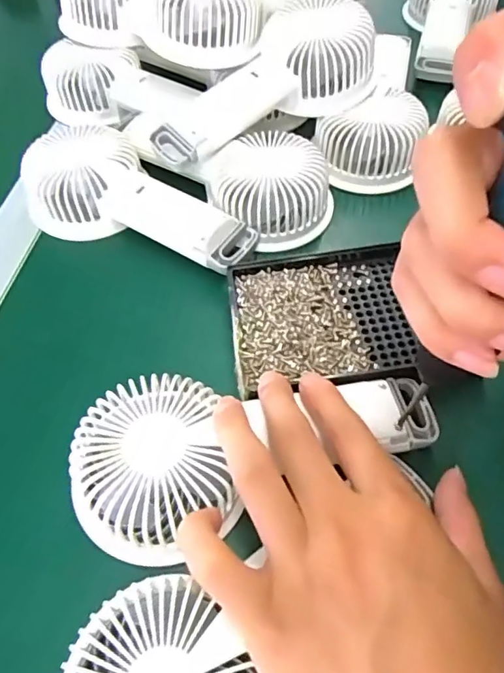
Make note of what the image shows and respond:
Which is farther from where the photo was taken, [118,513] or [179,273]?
[179,273]

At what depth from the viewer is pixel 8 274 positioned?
368 mm

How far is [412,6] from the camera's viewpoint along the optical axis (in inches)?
20.02

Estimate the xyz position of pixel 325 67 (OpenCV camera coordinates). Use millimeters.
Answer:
(51, -188, 361)

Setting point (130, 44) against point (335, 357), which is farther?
point (130, 44)

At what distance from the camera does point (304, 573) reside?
0.615 ft

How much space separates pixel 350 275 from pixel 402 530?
17.6cm

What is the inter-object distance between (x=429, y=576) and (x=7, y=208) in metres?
0.351

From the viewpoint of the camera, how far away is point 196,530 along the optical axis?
0.653 feet

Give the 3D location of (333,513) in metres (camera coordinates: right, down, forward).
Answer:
(0.031, 0.067, 0.197)

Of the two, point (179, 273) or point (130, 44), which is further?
point (130, 44)

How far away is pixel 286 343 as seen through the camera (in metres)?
0.290

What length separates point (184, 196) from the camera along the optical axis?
0.351 m

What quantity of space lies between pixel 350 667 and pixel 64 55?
0.471 meters

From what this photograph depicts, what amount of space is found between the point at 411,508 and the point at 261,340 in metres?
0.129

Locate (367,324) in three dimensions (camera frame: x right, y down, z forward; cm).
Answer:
(6.8, -0.7, 30.5)

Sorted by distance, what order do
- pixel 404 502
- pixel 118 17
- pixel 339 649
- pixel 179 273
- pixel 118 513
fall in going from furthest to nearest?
pixel 118 17, pixel 179 273, pixel 118 513, pixel 404 502, pixel 339 649

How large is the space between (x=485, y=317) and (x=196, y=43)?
11.81 inches

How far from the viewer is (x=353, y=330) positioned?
30.2 centimetres

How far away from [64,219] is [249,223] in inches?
5.14

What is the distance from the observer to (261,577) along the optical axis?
0.624 feet

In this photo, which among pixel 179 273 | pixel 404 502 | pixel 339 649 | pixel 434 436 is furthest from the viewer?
pixel 179 273

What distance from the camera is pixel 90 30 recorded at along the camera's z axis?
42.7 cm
